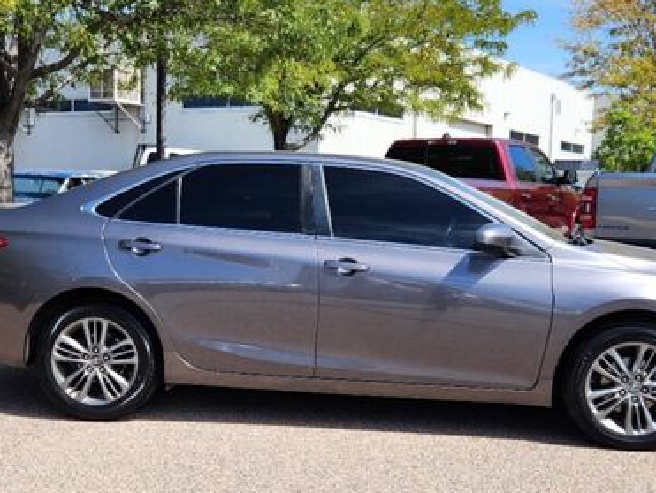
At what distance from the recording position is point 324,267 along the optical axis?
503cm

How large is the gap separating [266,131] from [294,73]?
18379 millimetres

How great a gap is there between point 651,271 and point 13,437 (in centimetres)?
357

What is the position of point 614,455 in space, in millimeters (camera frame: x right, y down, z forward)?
(1523, 1111, 4824)

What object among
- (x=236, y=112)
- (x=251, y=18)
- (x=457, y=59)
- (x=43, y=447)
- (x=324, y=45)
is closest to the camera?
(x=43, y=447)

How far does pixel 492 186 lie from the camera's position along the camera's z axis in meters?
11.1

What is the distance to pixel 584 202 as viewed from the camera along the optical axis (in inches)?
333

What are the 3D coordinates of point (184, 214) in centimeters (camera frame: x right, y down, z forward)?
(-85, -19, 532)

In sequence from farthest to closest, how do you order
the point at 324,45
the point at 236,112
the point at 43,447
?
the point at 236,112, the point at 324,45, the point at 43,447

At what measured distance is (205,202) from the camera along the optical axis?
17.5 feet

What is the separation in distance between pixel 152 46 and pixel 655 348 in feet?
24.6

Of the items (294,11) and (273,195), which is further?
(294,11)

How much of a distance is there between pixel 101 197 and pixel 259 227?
3.26 ft

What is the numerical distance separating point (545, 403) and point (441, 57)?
528 inches

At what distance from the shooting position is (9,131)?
35.3ft

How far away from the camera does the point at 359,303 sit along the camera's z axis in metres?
4.99

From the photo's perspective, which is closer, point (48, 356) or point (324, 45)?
point (48, 356)

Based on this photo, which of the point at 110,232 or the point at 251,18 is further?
the point at 251,18

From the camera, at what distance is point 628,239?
810cm

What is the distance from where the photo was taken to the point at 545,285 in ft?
16.1

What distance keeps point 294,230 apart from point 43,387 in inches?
67.9

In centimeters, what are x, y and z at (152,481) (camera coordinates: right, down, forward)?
(-82, 110, 420)

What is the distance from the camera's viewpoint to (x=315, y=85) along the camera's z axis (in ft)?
52.1
